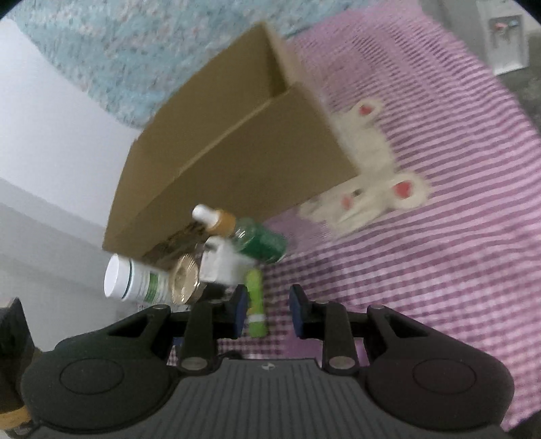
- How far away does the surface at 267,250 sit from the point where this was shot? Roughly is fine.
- 24 centimetres
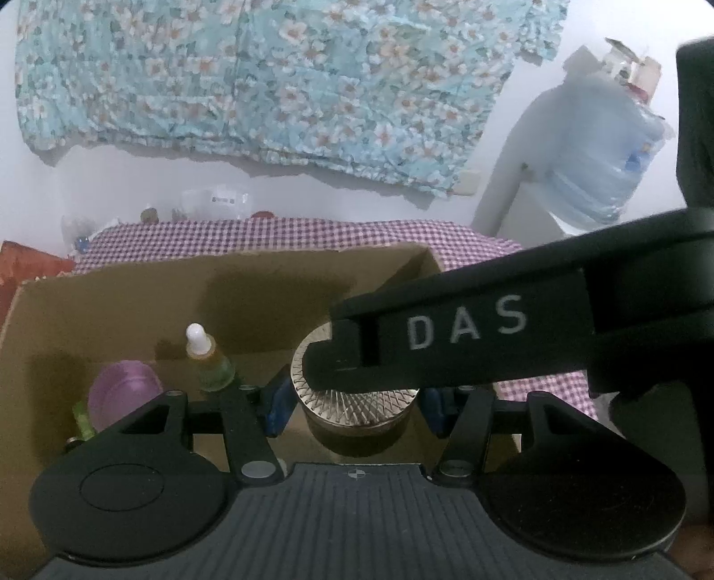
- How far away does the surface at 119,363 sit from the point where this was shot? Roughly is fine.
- 22 centimetres
